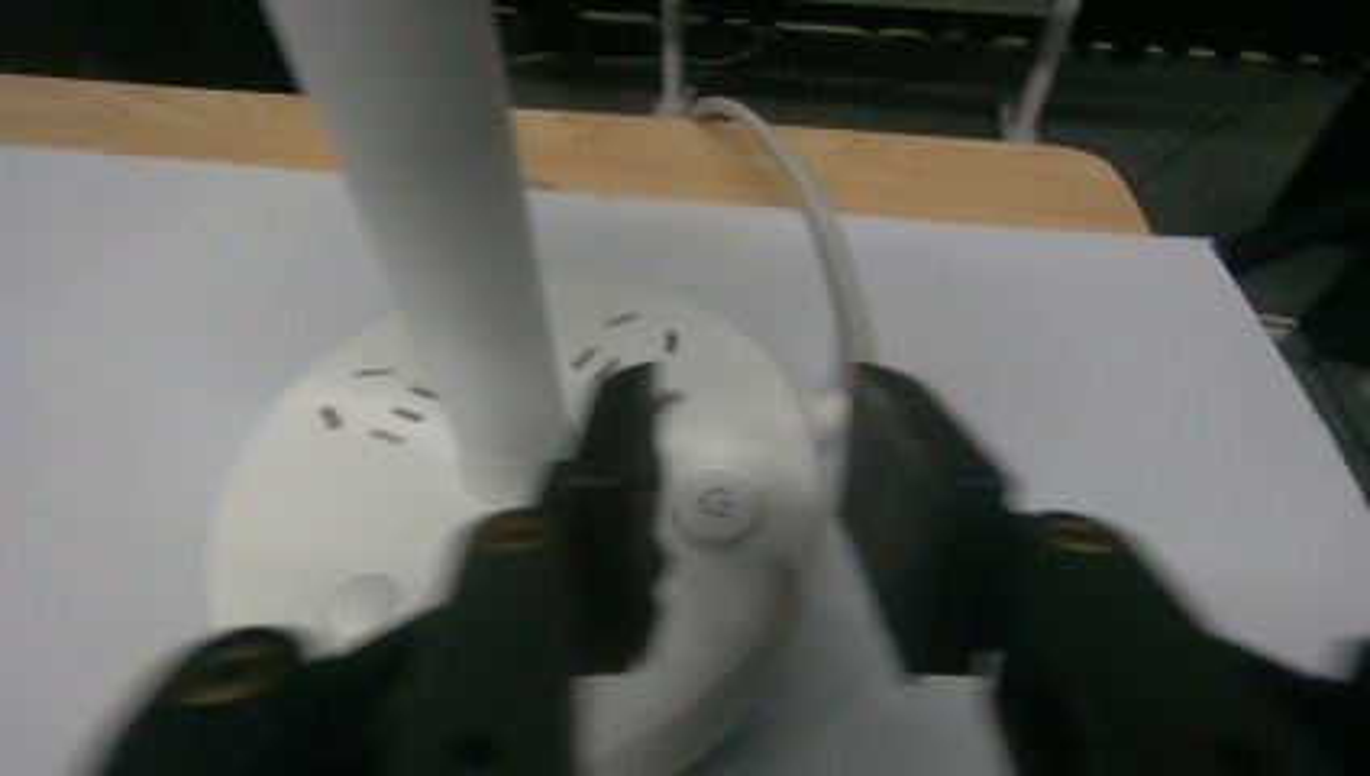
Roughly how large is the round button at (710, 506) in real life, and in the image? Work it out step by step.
Actual size ≈ 1.6 cm
Opposite edges: (673, 506), (760, 506)
Size in pixels = 760 − 673 = 87 px
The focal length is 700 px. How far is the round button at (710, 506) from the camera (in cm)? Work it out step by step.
Depth = focal length × actual size ÷ size in pixels = 700 × 1.6 ÷ 87 = 12.9 cm
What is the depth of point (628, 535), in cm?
7.6
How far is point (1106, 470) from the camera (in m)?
0.170
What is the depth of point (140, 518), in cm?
16.4
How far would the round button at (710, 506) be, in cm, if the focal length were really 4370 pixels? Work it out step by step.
Depth = focal length × actual size ÷ size in pixels = 4370 × 1.6 ÷ 87 = 80.4 cm
